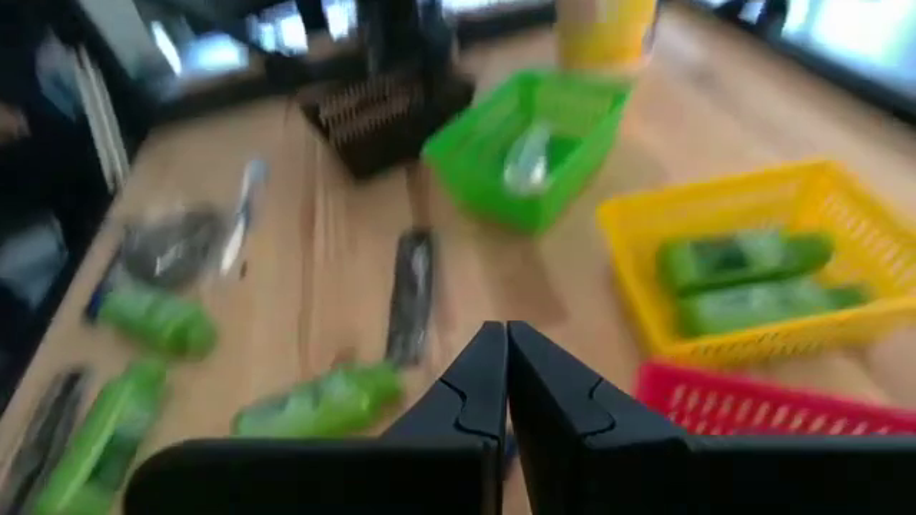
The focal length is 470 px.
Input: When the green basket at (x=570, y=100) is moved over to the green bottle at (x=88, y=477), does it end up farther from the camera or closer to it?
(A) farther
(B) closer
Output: (B)
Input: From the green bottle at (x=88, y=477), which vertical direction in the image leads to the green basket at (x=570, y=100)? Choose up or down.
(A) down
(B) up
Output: (B)
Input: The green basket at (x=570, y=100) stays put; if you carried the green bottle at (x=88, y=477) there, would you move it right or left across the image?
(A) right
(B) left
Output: (A)
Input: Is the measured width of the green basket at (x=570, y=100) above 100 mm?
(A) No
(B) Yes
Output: (B)
